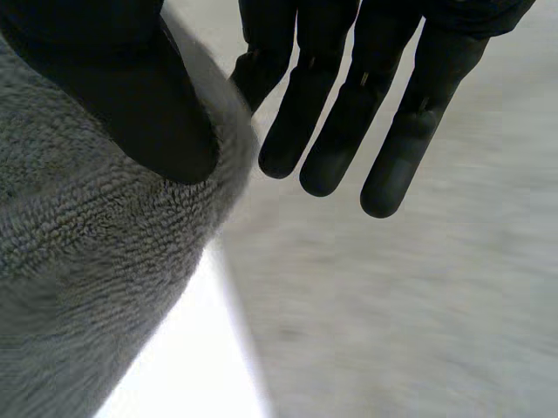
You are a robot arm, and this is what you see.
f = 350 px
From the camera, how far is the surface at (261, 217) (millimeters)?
I'd say 547 mm.
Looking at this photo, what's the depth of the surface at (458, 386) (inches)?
About 16.9 in.
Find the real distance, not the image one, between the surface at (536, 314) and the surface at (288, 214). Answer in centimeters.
Straight line: 34.5 cm.
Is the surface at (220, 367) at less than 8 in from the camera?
No.
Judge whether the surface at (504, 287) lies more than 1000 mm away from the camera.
No.
